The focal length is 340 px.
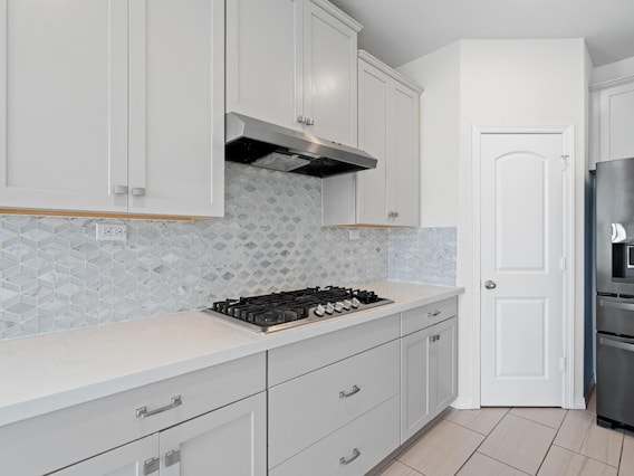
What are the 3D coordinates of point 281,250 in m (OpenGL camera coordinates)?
(-0.22, -0.08, -2.15)

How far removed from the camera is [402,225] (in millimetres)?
2652

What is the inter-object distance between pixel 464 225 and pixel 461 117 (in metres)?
0.83

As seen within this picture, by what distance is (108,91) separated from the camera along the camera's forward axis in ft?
3.93

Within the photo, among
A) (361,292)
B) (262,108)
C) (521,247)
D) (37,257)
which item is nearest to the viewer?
(37,257)

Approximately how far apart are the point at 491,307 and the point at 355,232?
1183 millimetres

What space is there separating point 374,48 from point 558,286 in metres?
2.33

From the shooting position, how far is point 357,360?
1.70 metres

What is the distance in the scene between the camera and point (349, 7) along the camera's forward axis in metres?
2.24

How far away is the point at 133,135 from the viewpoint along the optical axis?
1257 mm

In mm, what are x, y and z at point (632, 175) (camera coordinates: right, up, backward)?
(2048, 401, -2204)

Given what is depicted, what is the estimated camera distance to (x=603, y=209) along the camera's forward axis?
2322mm

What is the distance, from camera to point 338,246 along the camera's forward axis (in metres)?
2.55

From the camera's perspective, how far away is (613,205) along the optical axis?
2.28 metres

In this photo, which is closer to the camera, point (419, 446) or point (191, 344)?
point (191, 344)

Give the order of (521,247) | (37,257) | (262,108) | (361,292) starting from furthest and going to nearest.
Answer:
(521,247) > (361,292) > (262,108) > (37,257)

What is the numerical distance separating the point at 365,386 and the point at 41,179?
1591 millimetres

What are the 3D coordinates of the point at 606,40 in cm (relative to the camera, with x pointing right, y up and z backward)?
(222, 151, -260)

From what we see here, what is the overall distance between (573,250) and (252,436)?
8.51 ft

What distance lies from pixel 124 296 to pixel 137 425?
2.24 ft

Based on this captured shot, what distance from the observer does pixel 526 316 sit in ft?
8.50

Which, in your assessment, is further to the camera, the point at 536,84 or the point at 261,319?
the point at 536,84

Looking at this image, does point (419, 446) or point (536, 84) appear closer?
point (419, 446)
